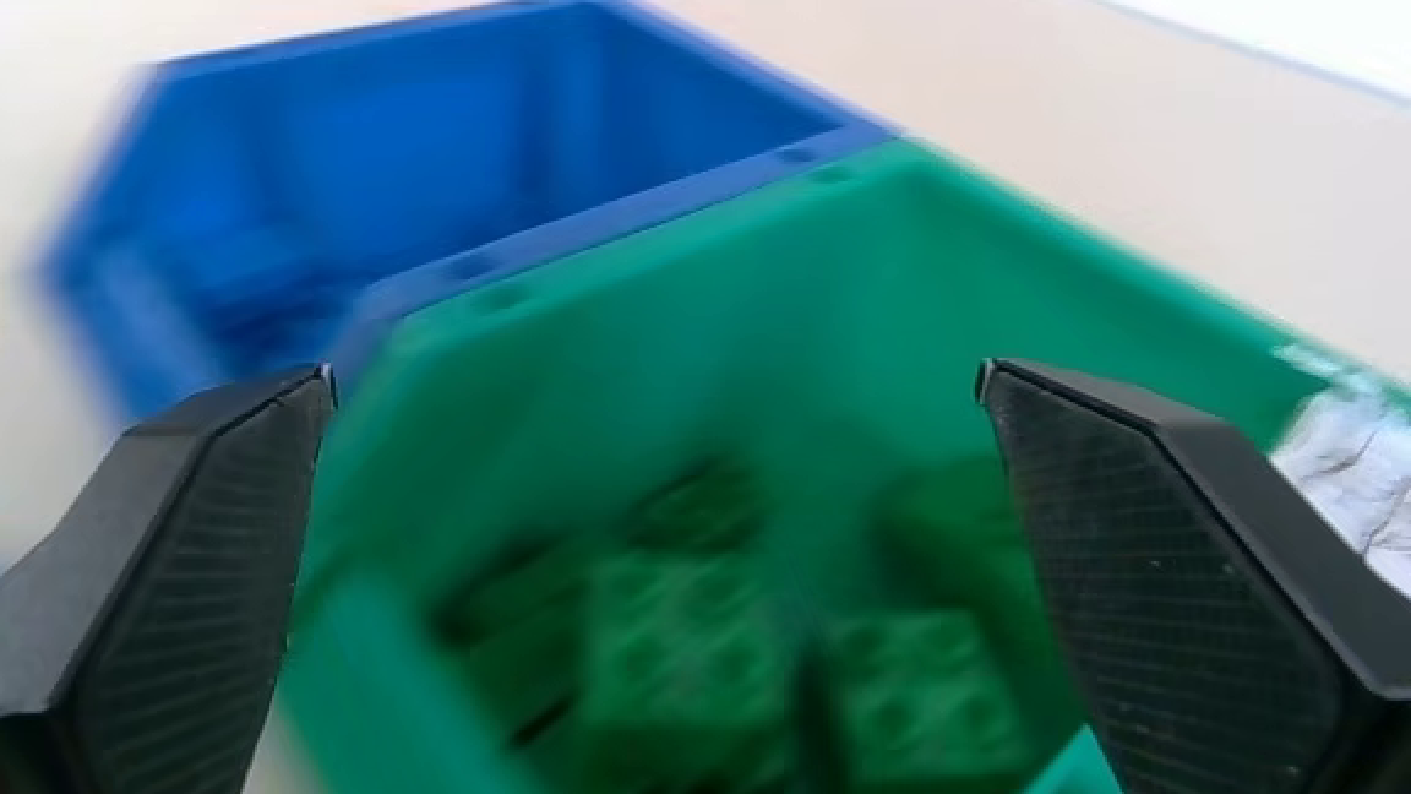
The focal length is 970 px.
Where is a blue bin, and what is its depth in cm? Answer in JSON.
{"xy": [302, 189], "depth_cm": 26.7}
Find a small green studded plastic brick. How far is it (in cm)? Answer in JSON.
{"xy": [929, 736], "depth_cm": 17.1}
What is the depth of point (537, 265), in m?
0.179
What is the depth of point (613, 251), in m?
0.187
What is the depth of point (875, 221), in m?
0.229
